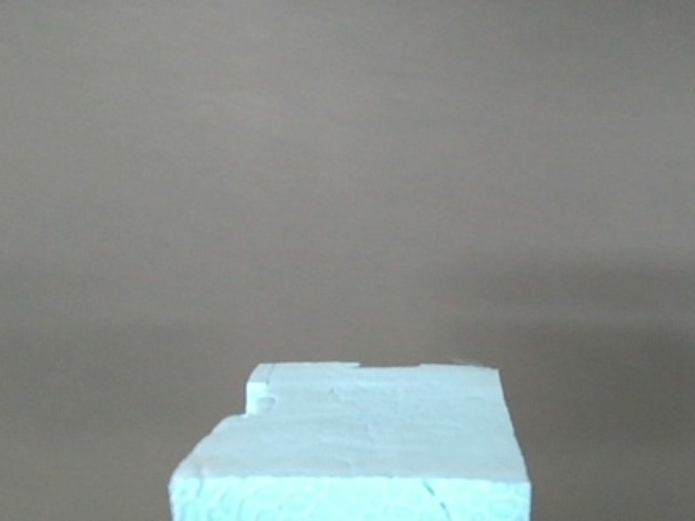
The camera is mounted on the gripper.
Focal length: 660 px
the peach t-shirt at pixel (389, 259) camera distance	Can't see any peach t-shirt
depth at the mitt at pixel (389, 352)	Not in view
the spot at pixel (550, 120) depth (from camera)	37.9 cm
